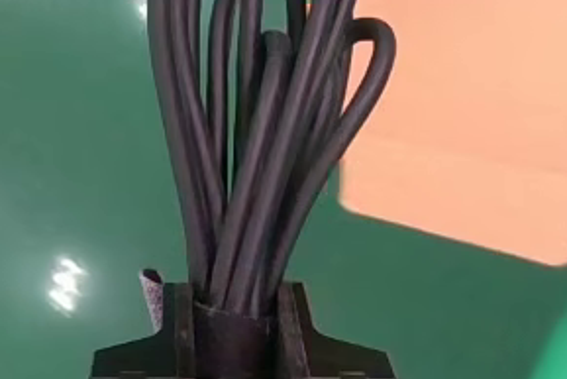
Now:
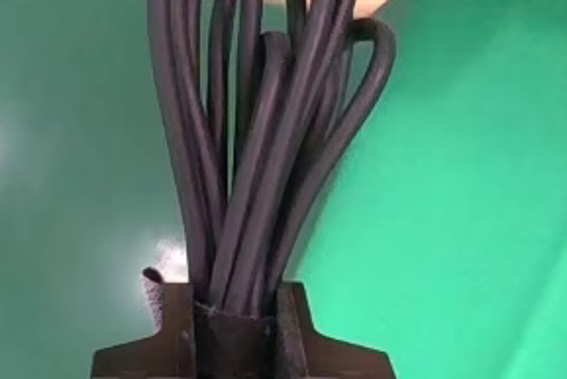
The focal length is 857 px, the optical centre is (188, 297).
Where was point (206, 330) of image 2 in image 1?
on the gripper
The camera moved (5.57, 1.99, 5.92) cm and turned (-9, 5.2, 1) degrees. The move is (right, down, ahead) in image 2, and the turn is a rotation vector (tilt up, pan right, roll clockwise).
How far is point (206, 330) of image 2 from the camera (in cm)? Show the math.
Match in image 1: it moves with the camera, so can't triangulate
Depth by eye ~ 16.1 cm
